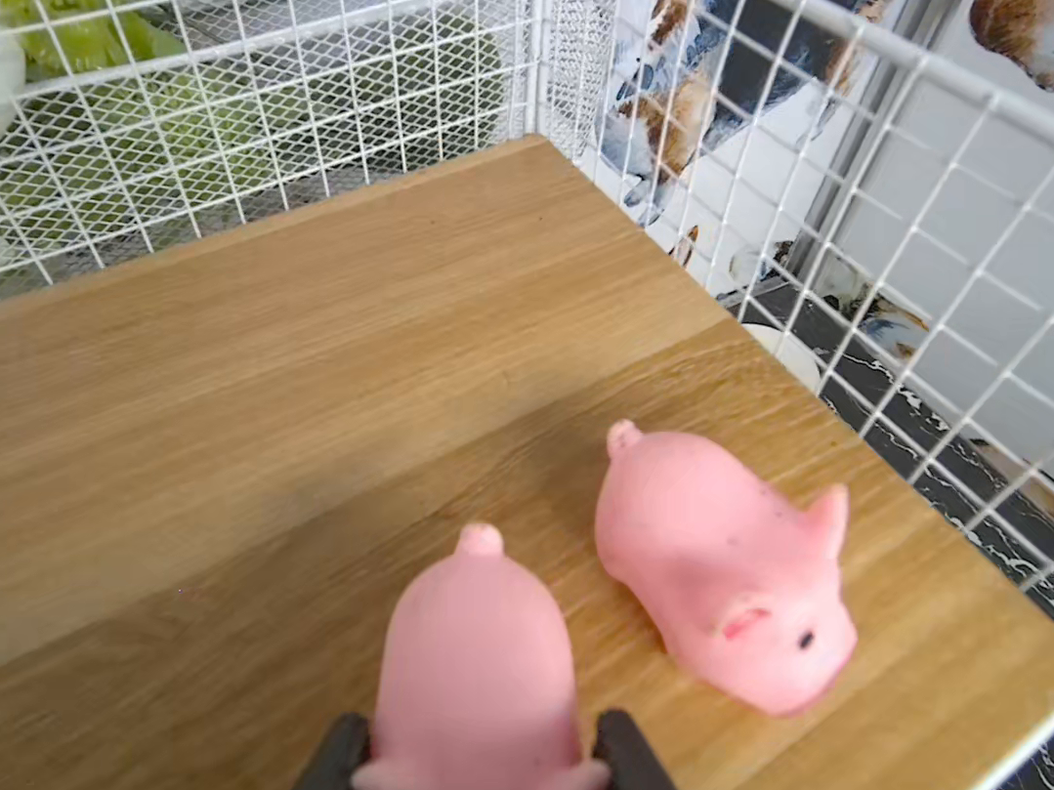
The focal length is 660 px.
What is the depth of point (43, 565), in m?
0.125
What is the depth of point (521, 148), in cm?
21.3
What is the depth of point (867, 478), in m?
0.139
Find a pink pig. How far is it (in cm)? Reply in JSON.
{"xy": [484, 669], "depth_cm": 7.9}
